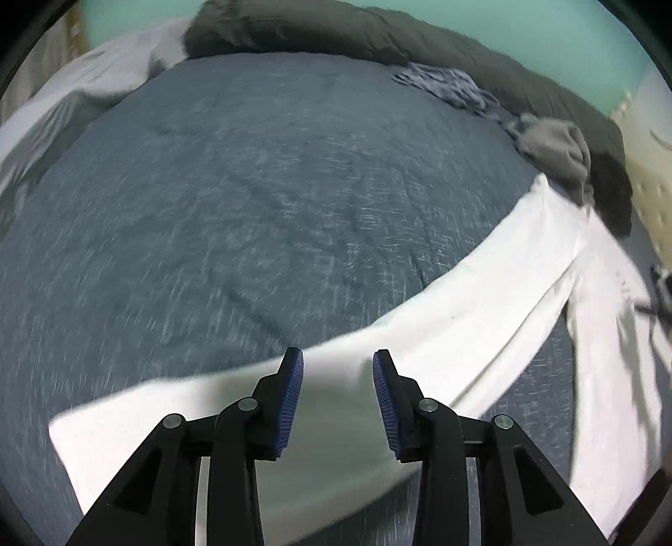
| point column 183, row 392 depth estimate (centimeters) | 12.4 |
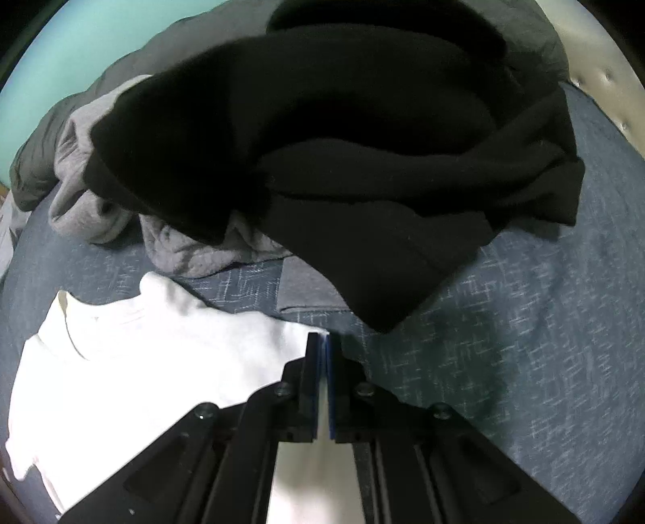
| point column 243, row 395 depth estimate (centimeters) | 11.6 |
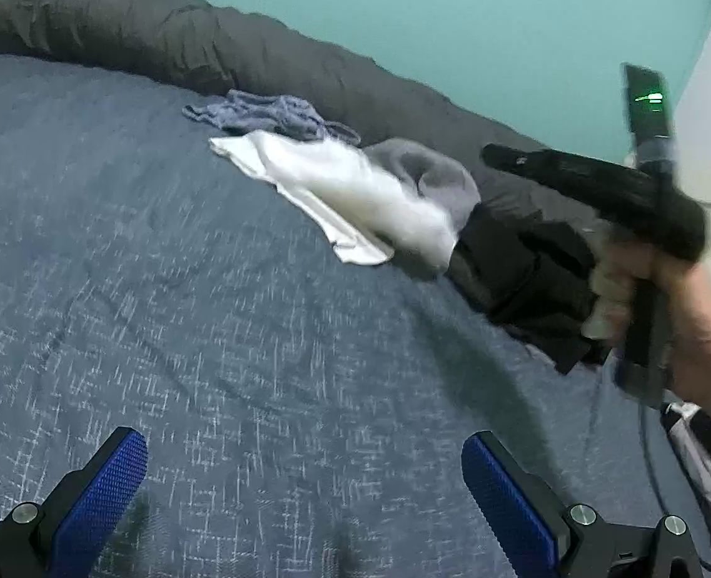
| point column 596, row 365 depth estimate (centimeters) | 61.5 |
